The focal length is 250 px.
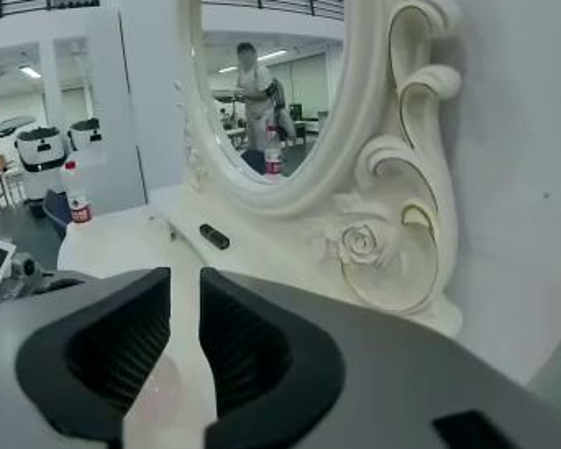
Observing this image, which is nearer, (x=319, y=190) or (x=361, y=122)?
(x=361, y=122)

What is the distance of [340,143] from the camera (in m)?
0.27

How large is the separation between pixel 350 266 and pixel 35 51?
4542 millimetres

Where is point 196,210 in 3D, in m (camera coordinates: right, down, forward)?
(-0.197, -0.028, 0.573)

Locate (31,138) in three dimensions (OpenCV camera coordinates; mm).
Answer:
(-2642, -798, 1677)

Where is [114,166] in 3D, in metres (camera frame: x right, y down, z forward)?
(-1.196, -0.383, 1.500)

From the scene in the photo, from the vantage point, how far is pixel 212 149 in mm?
536

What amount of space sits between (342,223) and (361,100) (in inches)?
5.70

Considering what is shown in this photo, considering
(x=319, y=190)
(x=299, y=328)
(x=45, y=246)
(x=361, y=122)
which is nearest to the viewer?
(x=299, y=328)

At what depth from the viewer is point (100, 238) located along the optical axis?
0.56m

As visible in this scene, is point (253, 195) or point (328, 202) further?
point (253, 195)

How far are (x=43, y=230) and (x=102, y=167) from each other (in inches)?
55.25

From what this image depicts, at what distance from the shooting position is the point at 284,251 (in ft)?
1.42

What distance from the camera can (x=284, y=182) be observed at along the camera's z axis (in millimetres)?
368

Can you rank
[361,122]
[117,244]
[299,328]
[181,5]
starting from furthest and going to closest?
[117,244]
[181,5]
[361,122]
[299,328]

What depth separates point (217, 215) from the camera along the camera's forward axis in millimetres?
551

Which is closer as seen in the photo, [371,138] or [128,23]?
[371,138]

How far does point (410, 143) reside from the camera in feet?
0.73

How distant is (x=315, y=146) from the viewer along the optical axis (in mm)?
298

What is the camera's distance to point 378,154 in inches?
9.68

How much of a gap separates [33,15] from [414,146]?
14.285ft

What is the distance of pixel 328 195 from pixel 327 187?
13 millimetres

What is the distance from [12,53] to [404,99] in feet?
15.09
